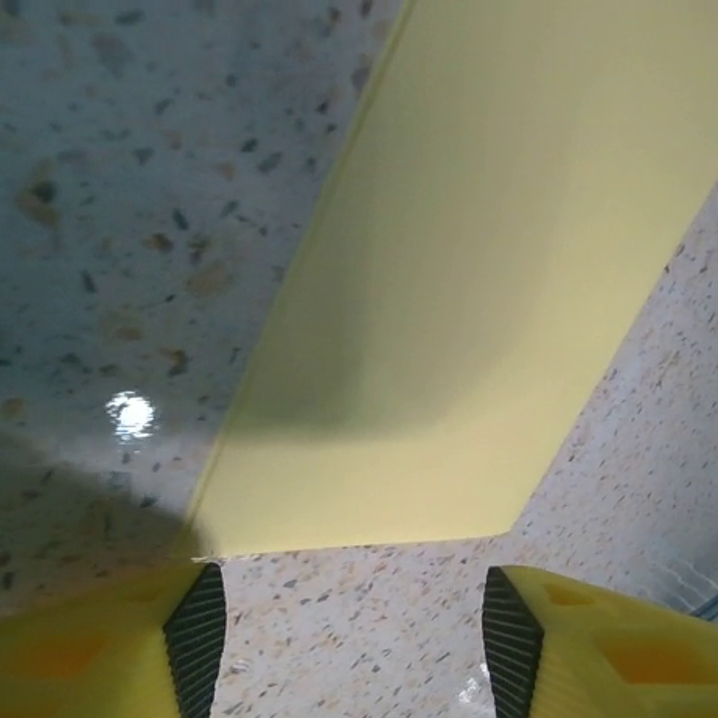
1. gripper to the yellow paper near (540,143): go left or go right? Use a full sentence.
To reach the yellow paper near (540,143), the hand has to go right.
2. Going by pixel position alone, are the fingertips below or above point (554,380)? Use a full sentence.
In the 2D image, the fingertips are below point (554,380).
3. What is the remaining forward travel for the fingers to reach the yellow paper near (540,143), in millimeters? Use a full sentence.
The fingertips would draw level with the yellow paper near (540,143) after a forward move of 34 mm.
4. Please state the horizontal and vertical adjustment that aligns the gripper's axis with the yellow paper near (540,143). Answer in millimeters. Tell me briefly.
Go 29 mm right and 62 mm up.
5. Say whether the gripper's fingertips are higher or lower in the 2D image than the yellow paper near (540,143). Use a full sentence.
In the 2D image, the gripper's fingertips appear lower than the yellow paper near (540,143).
